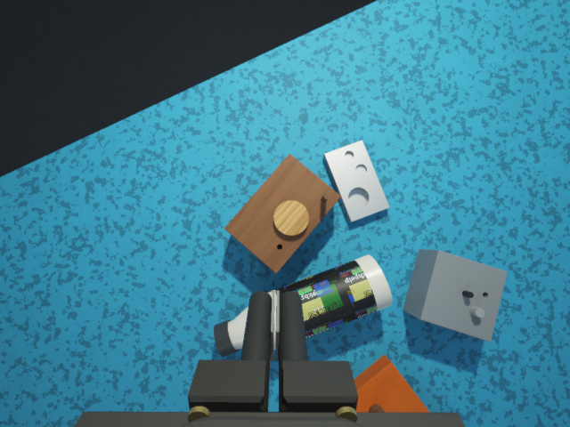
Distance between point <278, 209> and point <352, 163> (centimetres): 10.1 cm
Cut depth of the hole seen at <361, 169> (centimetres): 0.3 cm
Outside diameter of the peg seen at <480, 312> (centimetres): 0.8 cm
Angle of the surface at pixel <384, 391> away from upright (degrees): 90°
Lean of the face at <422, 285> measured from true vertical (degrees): 0°
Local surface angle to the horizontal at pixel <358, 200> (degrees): 0°
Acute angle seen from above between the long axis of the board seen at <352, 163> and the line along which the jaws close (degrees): 68°
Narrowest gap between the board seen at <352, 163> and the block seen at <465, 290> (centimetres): 5.4 cm
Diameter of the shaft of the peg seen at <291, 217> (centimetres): 3.2 cm
